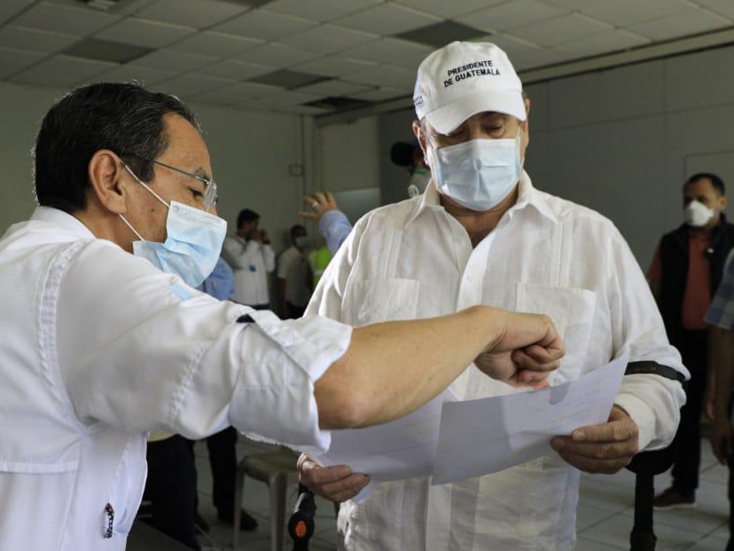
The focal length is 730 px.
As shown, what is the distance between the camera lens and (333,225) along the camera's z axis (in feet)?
10.3

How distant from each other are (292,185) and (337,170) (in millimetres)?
688

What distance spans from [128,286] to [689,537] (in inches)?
154

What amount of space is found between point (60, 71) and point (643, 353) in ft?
22.3

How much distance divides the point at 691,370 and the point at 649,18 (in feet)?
10.00

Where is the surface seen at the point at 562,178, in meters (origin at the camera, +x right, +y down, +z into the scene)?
(2.05, -1.02, 8.06)

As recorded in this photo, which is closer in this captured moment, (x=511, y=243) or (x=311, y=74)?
(x=511, y=243)

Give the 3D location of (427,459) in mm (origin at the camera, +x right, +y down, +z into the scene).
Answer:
(92, 284, 1137)

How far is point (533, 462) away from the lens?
4.50ft

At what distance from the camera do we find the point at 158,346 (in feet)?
2.15

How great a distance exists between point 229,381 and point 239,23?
5.60 metres

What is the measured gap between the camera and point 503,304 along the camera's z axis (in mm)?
1420

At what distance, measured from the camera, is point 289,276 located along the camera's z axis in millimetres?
8943

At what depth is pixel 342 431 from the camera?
1.08 m

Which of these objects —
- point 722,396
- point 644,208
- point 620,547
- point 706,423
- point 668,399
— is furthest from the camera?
point 644,208

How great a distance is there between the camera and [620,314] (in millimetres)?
1384

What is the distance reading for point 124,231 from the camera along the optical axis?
0.98 metres

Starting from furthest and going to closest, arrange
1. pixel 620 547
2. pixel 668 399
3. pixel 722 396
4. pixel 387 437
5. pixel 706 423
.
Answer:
pixel 706 423 → pixel 620 547 → pixel 722 396 → pixel 668 399 → pixel 387 437

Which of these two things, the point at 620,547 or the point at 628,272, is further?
the point at 620,547

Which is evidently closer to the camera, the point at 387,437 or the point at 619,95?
the point at 387,437

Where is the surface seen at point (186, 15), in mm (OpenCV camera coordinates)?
(-1366, -1963, 5454)

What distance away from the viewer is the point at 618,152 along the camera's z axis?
7620mm

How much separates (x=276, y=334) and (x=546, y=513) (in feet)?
2.95
